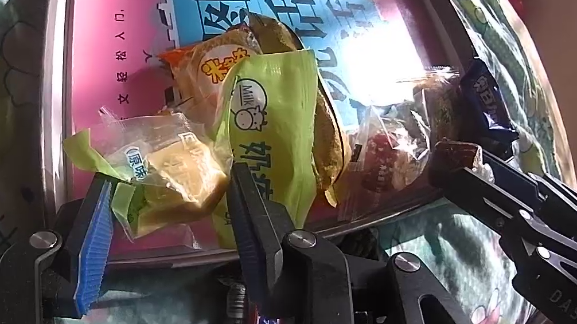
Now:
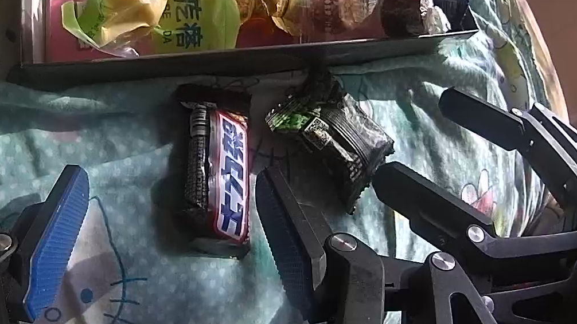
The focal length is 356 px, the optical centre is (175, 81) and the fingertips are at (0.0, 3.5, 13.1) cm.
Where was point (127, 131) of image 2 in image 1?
[161, 307]
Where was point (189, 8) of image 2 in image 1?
[259, 190]
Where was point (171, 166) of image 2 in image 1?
out of view
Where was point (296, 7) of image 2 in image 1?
[349, 171]
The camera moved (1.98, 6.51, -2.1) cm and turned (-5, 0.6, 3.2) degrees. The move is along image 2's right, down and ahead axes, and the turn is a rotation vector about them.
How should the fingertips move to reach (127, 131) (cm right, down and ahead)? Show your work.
Match in image 1: (161, 307)
Lens distortion: too large to triangulate
Depth by eye ≈ 16.1 cm
Right of the camera = (x − centre x) × depth ÷ focal length = (127 − 175) × 16.1 ÷ 356 = -2.2 cm
Down from the camera = (y − centre y) × depth ÷ focal length = (131 − 81) × 16.1 ÷ 356 = 2.3 cm
Offset = (right, down, depth) − fingertips = (-2.2, 2.3, 16.1) − (0.0, 3.5, 13.1) = (-2.2, -1.2, 3.0) cm
Would the fingertips close on that exact spot? no
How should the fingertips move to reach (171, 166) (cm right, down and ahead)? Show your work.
Match in image 1: out of view, so can't triangulate
Depth by eye ≈ 15.8 cm
Right of the camera = (x − centre x) × depth ÷ focal length = (171 − 175) × 15.8 ÷ 356 = -0.2 cm
Down from the camera = (y − centre y) × depth ÷ focal length = (166 − 81) × 15.8 ÷ 356 = 3.8 cm
Offset = (right, down, depth) − fingertips = (-0.2, 3.8, 15.8) − (0.0, 3.5, 13.1) = (-0.2, 0.3, 2.7) cm
Would the fingertips close on that exact spot? no
